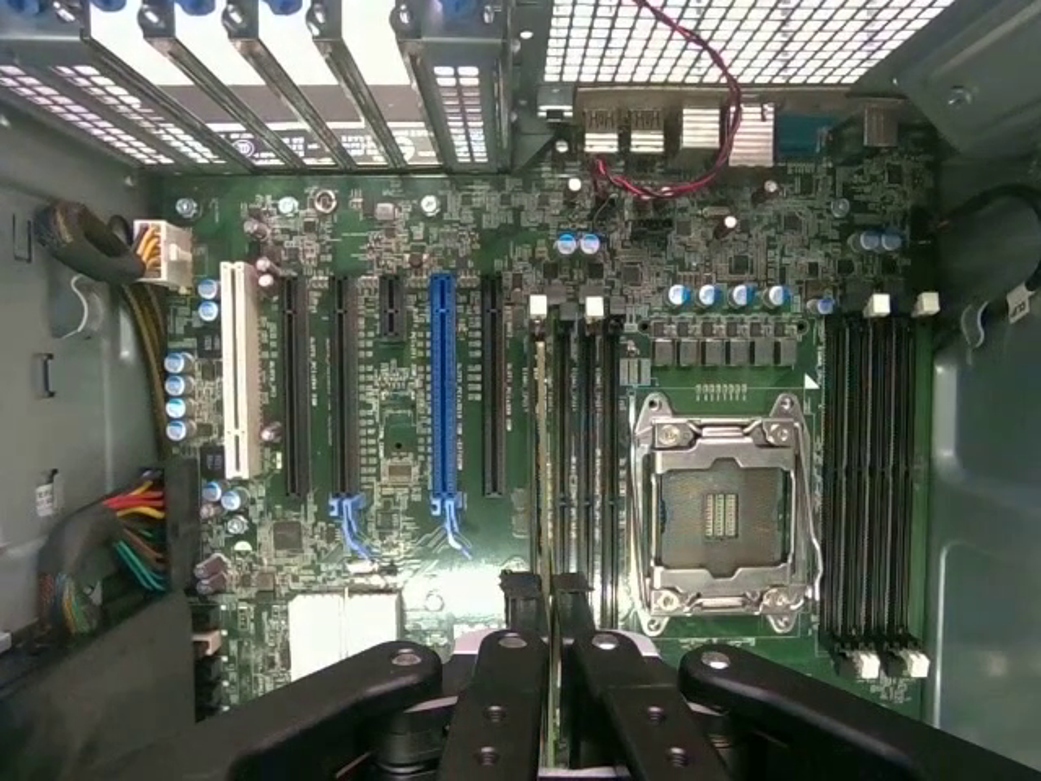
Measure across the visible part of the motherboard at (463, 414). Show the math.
True span ≈ 31.3 cm
Edges: (178, 410), (928, 421)
Span in the image = √((928 − 178)² + (421 − 410)²) = 750 px
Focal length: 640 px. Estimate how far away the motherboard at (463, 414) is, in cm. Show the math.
Depth = focal length × true span ÷ span in the image = 640 × 31.3 ÷ 750 = 26.7 cm
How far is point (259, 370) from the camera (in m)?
0.264
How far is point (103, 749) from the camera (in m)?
0.194
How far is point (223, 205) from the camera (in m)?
0.262
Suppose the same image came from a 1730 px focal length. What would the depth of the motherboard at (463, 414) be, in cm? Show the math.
Depth = focal length × true span ÷ span in the image = 1730 × 31.3 ÷ 750 = 72.2 cm
